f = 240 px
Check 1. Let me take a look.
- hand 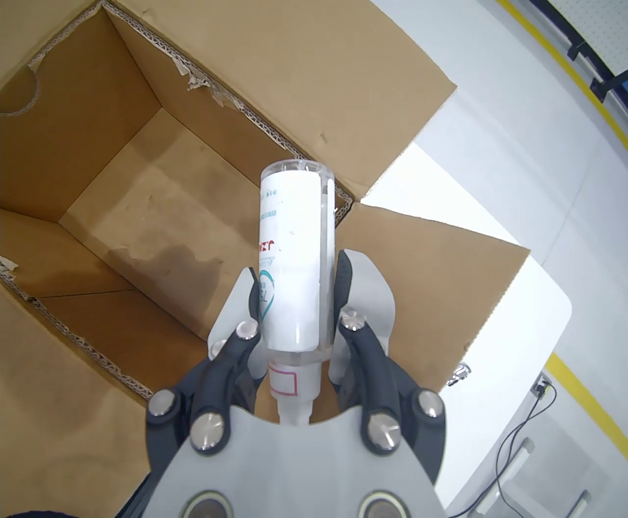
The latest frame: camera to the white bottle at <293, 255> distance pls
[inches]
4.0 inches
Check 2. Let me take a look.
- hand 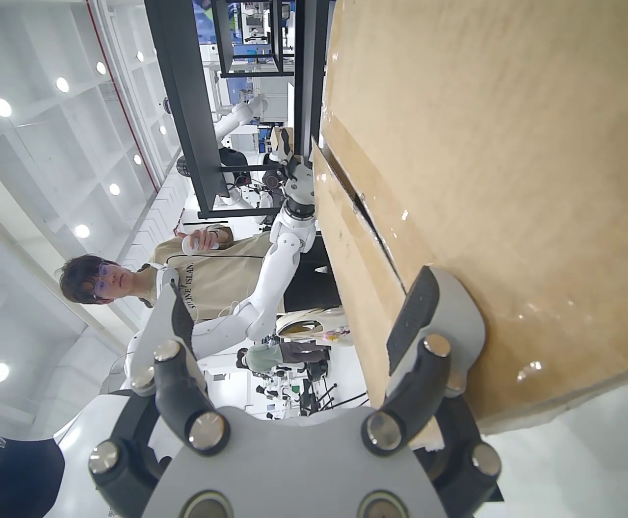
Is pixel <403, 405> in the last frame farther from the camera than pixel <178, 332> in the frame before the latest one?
no
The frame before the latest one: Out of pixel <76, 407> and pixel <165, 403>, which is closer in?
pixel <165, 403>
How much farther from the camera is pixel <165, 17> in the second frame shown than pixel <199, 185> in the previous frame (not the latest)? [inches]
4.7 inches
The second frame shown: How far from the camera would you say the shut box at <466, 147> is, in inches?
2.9 inches
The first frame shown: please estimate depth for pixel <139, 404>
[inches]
6.7 inches
